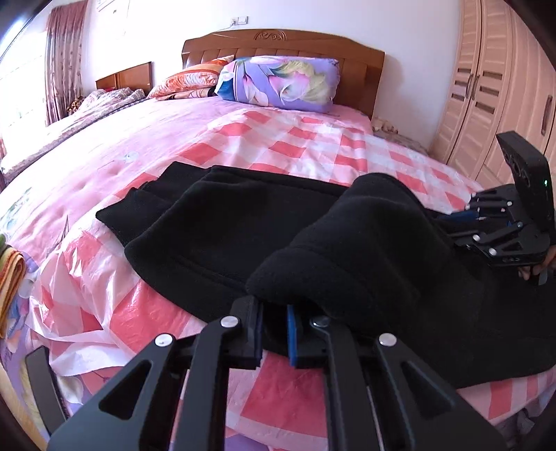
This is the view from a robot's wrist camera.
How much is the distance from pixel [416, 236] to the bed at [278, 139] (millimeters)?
About 319 mm
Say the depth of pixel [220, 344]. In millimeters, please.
About 64 mm
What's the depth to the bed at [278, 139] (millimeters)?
About 379 mm
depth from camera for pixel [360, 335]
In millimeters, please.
About 76 mm
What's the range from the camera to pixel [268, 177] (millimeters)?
About 241 mm
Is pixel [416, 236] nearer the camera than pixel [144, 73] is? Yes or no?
Yes
